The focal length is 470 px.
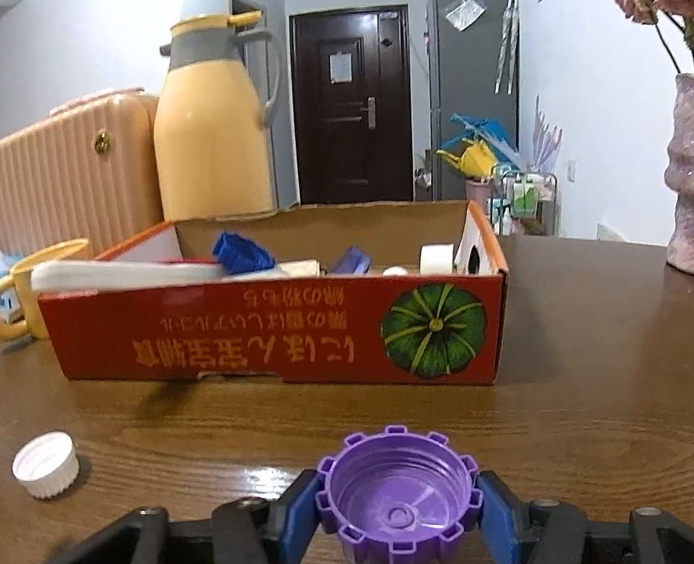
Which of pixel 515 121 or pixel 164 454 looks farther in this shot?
pixel 515 121

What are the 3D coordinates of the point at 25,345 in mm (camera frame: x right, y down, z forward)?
(-339, 47, 406)

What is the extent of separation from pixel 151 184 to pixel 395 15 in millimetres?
4486

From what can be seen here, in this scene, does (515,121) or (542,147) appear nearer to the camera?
(542,147)

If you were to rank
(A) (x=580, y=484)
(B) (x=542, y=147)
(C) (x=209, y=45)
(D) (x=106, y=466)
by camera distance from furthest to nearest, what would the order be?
(B) (x=542, y=147)
(C) (x=209, y=45)
(D) (x=106, y=466)
(A) (x=580, y=484)

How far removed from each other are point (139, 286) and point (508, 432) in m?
0.24

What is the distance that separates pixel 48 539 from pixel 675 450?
1.067ft

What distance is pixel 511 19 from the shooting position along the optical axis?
8.288 ft

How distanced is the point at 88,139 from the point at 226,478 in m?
0.49

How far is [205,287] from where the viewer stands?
0.27 m

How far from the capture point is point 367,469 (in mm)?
142

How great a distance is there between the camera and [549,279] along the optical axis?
435mm

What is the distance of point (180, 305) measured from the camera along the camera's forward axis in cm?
27.6

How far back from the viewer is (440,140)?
2.90m

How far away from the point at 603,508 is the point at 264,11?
4607 mm

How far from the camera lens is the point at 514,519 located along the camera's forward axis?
89 mm

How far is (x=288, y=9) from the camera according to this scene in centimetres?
427.2

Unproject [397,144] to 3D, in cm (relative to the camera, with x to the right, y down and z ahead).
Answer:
(47.8, -139.4, 458.5)

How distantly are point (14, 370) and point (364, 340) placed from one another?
337mm

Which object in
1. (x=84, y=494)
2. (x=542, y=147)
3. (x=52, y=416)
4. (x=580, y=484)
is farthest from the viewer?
(x=542, y=147)

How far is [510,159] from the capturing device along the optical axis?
7.319ft

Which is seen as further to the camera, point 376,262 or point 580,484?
point 376,262

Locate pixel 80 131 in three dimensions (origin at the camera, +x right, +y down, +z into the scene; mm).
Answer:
(-339, -205, 508)
